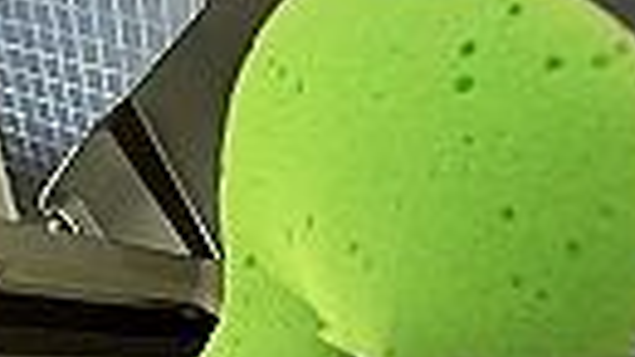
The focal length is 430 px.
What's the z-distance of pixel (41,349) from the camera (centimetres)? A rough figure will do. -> 21
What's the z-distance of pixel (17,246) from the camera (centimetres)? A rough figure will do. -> 23
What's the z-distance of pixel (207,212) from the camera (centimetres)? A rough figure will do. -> 49
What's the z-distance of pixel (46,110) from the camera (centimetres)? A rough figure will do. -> 92
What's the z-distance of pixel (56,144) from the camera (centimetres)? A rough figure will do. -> 96
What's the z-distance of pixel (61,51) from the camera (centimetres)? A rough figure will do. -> 83
